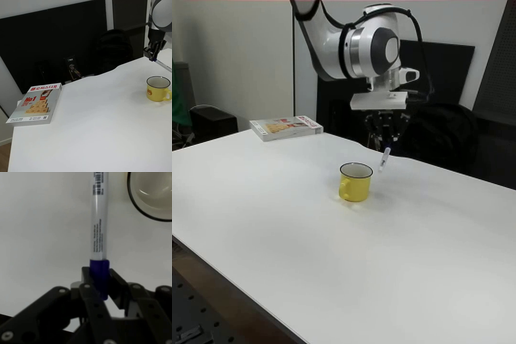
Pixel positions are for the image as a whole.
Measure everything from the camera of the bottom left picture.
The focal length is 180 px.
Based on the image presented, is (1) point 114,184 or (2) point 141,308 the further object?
(1) point 114,184

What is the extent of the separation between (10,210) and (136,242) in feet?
0.741

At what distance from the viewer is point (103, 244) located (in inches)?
6.17

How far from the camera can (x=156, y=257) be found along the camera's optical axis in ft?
1.056

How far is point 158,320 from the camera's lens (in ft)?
0.294

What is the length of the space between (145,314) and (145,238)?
23.1cm

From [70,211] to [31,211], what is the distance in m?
0.068

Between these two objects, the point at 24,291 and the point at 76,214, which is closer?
the point at 76,214

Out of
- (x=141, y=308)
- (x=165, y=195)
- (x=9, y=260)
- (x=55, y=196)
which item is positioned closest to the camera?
(x=141, y=308)

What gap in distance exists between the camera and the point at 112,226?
29.9 centimetres

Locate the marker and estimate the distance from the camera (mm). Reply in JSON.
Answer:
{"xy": [98, 224], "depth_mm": 153}

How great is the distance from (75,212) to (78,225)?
2.4 cm

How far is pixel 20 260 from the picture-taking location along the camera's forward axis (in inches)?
13.79

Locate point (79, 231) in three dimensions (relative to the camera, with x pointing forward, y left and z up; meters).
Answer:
(0.308, 0.013, 0.046)

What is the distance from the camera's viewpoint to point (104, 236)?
0.157 m

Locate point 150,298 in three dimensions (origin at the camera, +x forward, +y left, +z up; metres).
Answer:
(0.119, -0.042, -0.026)

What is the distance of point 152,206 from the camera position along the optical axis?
0.819ft

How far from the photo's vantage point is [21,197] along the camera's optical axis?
0.285 meters
